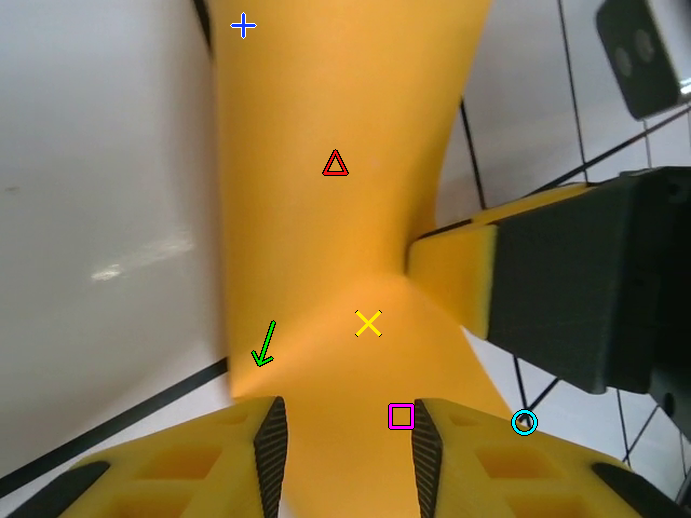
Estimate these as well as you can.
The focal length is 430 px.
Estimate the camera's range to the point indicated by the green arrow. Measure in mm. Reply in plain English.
The point indicated by the green arrow lies at roughly 123 mm from the camera.

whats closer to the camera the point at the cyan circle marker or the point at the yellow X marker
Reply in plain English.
Comparing the point at the cyan circle marker and the point at the yellow X marker, the smaller distance from the camera belongs to the point at the yellow X marker.

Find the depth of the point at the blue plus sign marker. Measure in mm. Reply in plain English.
The scene depth at the point at the blue plus sign marker is 108 mm.

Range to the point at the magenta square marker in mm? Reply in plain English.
The depth of the point at the magenta square marker is 157 mm.

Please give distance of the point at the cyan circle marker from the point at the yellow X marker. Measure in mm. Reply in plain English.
The point at the cyan circle marker and the point at the yellow X marker sit about 118 mm from each other.

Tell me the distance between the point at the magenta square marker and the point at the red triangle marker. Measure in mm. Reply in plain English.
Straight-line distance, the point at the magenta square marker to the point at the red triangle marker: 94 mm.

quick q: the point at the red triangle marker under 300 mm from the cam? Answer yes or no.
yes

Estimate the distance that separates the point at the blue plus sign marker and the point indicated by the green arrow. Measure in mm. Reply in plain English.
Between the point at the blue plus sign marker and the point indicated by the green arrow, the distance is 91 mm.

